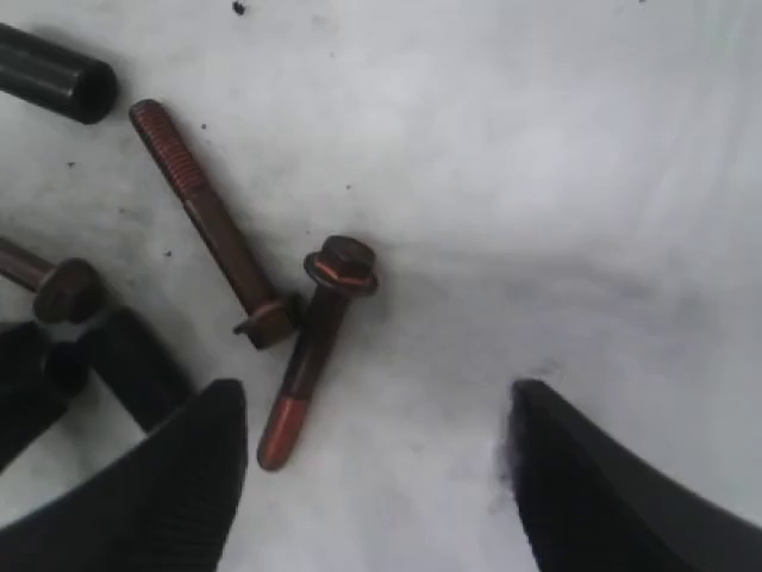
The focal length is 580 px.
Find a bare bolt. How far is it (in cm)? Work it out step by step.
Location: (69, 288)
Edges: (39, 318), (54, 264)
Span in pixels = sqrt((54 - 39)^2 + (318 - 264)^2) = 56 px
True span: about 1.7 cm
Distance = focal length * true span / span in pixels = 580 * 1.7 / 56 = 17.6 cm
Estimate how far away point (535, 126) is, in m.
0.154
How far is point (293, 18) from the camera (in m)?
0.162
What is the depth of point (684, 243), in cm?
15.2
